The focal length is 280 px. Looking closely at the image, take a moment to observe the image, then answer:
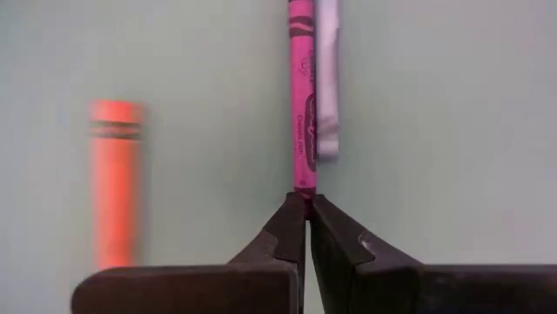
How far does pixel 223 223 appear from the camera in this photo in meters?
0.10

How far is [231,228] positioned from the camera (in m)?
0.10

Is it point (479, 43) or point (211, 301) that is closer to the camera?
point (211, 301)

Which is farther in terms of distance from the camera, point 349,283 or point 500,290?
point 349,283

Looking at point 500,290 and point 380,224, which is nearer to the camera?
point 500,290

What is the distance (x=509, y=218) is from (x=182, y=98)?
128 millimetres

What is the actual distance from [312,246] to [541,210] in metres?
0.09

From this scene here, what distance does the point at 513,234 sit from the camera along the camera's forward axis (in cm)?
10.8

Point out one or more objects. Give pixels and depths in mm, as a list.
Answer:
- pink-purple crayon (301, 104): 91 mm

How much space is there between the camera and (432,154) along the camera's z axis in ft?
0.33

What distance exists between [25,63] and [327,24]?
99mm

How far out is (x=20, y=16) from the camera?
0.09 m

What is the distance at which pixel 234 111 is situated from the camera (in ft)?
0.31

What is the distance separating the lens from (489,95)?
96 millimetres

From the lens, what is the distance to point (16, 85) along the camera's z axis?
9.3cm

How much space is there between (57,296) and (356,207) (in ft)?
0.40

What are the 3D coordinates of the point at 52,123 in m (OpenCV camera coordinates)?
(-0.078, -0.013, 0.096)

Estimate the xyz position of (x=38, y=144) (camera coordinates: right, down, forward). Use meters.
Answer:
(-0.084, -0.005, 0.097)
